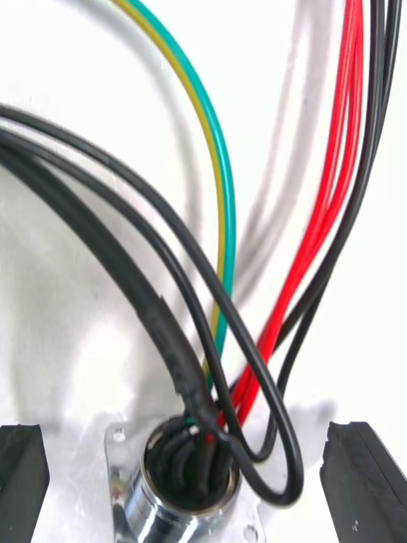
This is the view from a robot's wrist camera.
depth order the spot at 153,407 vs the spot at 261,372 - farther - The spot at 153,407.
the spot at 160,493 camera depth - 85 mm.
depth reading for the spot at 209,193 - 88 mm.
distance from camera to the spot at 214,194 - 88 mm.
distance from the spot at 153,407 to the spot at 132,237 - 47 mm.
